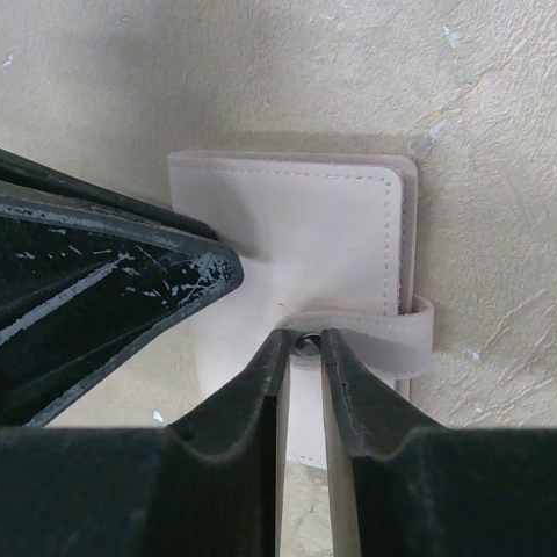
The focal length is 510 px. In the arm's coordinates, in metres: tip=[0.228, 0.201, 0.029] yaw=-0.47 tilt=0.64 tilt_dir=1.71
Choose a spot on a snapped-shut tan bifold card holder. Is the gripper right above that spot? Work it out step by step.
Snapped-shut tan bifold card holder: pixel (312, 214)
Where the gripper would land: (310, 332)
Gap right in the image ≈ 0.001 m
Gap up in the image ≈ 0.036 m
Image right, in the arm's axes = (cos(yaw), sin(yaw)) = (cos(-0.47), sin(-0.47)) = (0.892, -0.453)
Image up, in the arm's axes = (-sin(yaw), cos(yaw)) = (0.453, 0.892)
Move = gap right × image right + gap up × image up = 0.001 × (0.892, -0.453) + 0.036 × (0.453, 0.892) = (0.017, 0.032) m
Goal = tip + move = (0.228, 0.201) + (0.017, 0.032) = (0.245, 0.233) m
Distance to move = √(0.017² + 0.032²) = 0.036 m
Lined up (within 0.02 m)? 0.036 ≥ 0.02, so no
